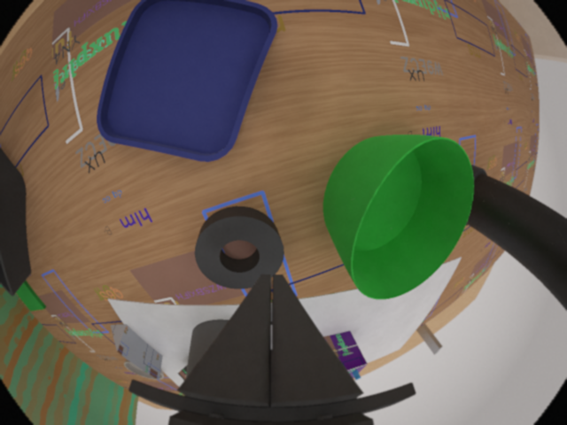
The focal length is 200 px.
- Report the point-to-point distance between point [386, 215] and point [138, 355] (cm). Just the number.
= 36
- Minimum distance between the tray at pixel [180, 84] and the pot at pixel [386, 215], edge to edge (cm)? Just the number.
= 8
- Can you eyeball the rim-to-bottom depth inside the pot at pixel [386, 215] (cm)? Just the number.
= 6
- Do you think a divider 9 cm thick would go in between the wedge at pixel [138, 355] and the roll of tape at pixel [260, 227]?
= Yes
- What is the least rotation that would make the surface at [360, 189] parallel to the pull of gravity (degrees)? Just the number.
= 5
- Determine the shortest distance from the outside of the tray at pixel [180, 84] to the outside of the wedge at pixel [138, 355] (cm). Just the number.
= 23
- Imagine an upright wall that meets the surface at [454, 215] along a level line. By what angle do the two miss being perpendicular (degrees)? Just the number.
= 85
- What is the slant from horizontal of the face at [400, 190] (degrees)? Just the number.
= 0
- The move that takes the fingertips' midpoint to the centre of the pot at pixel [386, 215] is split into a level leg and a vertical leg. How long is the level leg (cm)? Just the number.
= 12
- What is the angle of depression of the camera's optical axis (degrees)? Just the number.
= 63
